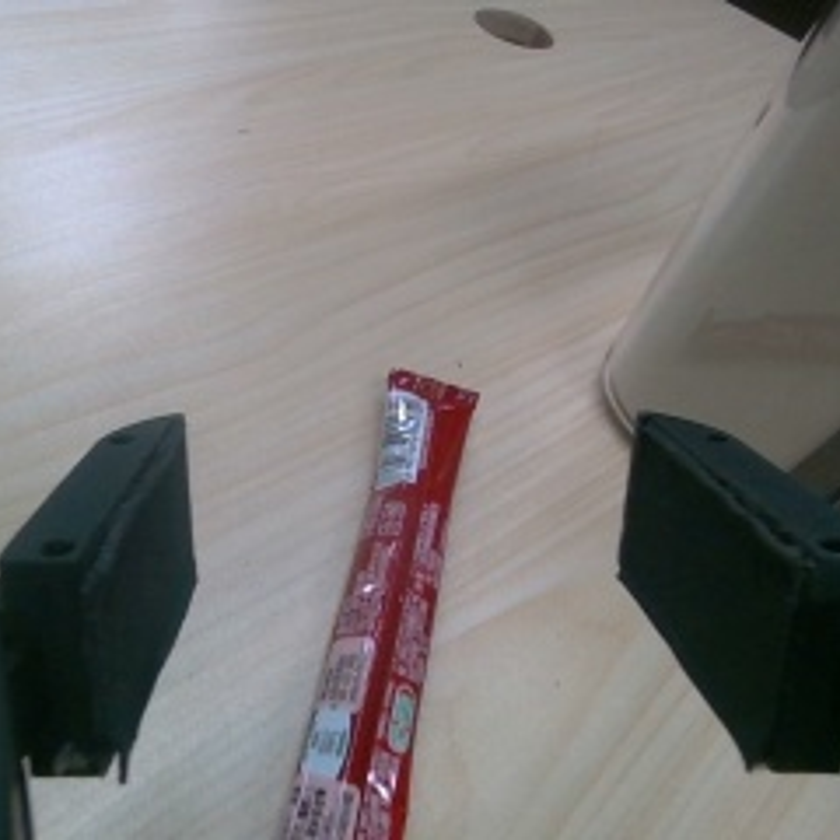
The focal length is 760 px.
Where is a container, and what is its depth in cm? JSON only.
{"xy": [803, 299], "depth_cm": 17.8}
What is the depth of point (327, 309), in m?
0.244
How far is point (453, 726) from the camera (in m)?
0.165
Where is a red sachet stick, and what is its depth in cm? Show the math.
Pixel: (390, 638)
Endpoints: (339, 603), (432, 619)
Size in the image = √((432 − 339)² + (619 − 603)²) = 94 px
Physical size ≈ 2.1 cm
Distance from the camera = focal length × physical size ÷ size in the image = 760 × 2.1 ÷ 94 = 17.0 cm
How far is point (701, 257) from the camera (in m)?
0.200
